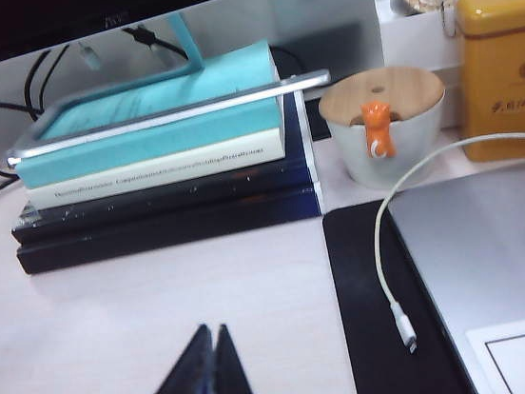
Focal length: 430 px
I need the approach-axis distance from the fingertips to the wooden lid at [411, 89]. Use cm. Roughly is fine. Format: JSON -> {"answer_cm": 29}
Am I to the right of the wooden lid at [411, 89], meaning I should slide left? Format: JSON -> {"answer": false}
